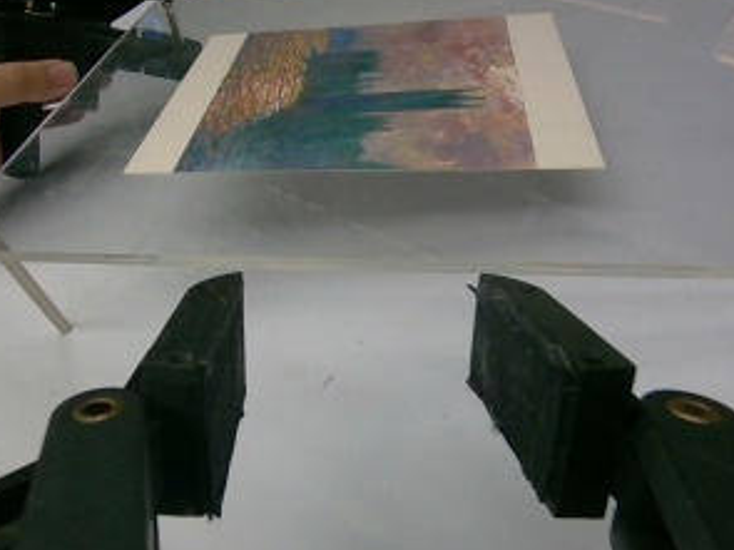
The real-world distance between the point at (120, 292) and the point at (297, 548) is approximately 15.7 centimeters.
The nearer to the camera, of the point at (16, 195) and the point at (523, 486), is the point at (523, 486).
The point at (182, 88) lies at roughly 25.2 centimeters from the camera.
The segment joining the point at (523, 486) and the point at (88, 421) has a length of 12.5 centimeters.
